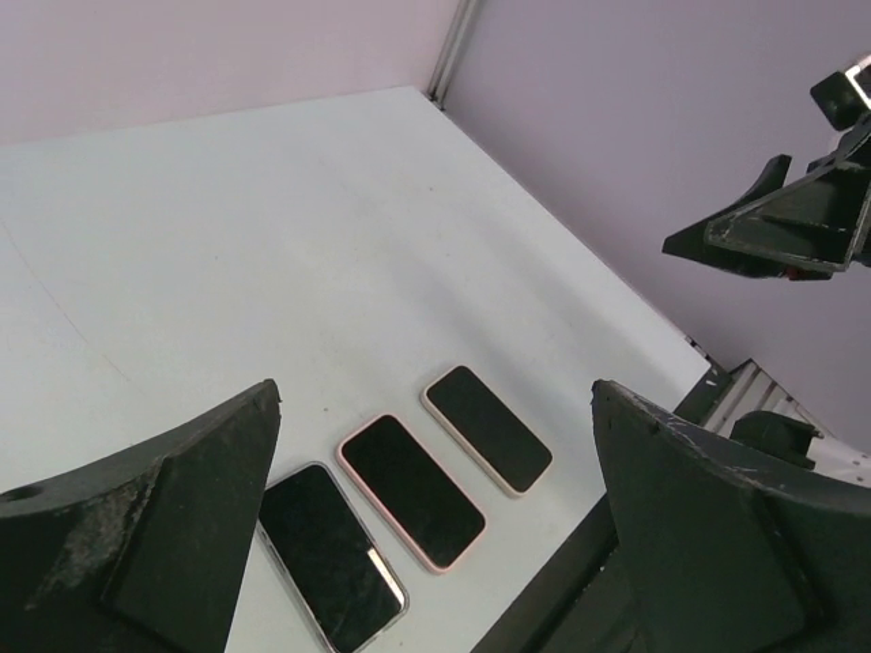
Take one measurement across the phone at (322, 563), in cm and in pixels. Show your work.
Actual size ~ 7.4 cm
Opposite edges: (290, 584), (369, 534)
Size in the image = sqrt((369 - 290)**2 + (584 - 534)**2) = 93 px
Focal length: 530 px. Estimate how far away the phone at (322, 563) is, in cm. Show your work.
Depth = focal length * actual size / size in the image = 530 * 7.4 / 93 = 42.2 cm
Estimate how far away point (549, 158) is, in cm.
91.6
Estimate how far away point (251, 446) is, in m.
0.13
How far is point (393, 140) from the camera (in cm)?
84.0
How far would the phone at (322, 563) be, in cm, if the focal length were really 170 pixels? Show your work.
Depth = focal length * actual size / size in the image = 170 * 7.4 / 93 = 13.5 cm
